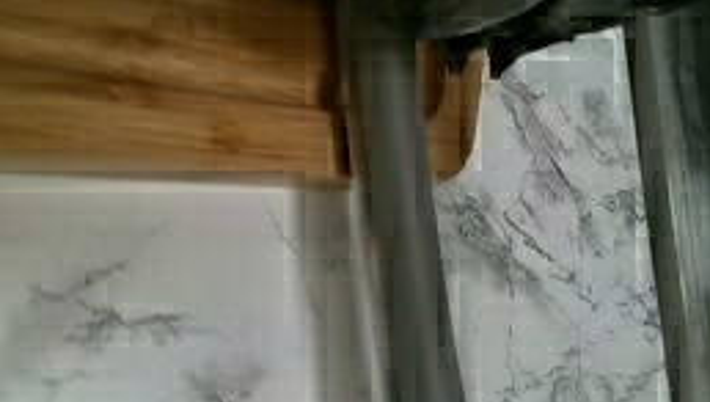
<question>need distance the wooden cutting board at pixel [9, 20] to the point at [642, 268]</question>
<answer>0.241 m</answer>
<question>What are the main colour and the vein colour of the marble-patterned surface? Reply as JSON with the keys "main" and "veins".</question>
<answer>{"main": "white", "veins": "grey"}</answer>
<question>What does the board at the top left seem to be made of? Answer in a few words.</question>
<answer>Wood, possibly bamboo.</answer>
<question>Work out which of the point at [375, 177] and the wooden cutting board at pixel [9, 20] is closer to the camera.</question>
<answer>the wooden cutting board at pixel [9, 20]</answer>
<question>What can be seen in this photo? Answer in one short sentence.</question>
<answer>A brown board with a rounded corner, a marble-patterned surface, and grey and dark gripper parts are in view.</answer>
